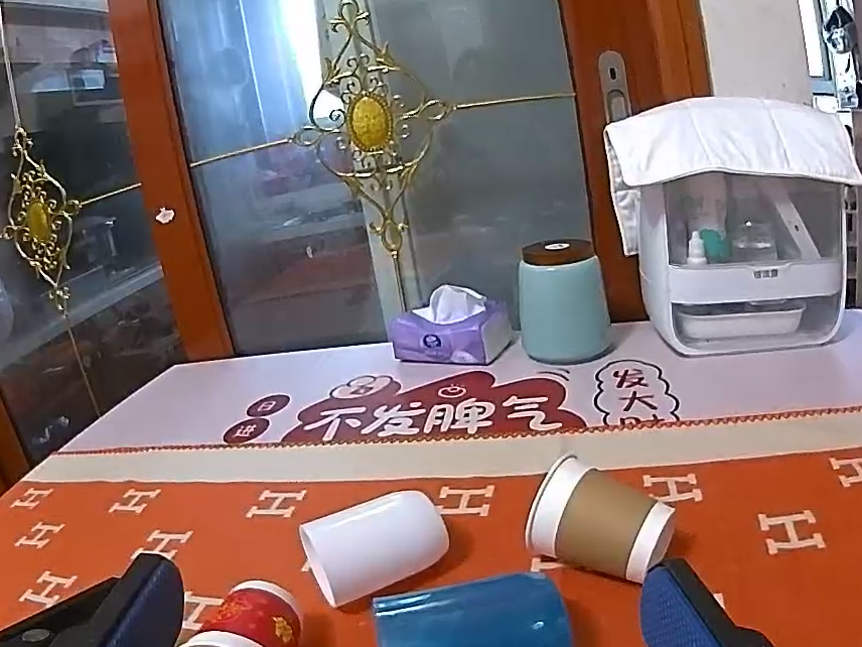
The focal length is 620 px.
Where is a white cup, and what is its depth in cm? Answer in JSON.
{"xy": [365, 548], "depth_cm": 40.8}
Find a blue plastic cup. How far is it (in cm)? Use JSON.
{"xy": [460, 644], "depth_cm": 30.7}
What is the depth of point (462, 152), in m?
0.85
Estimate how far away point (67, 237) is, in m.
1.05
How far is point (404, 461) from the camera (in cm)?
60.0
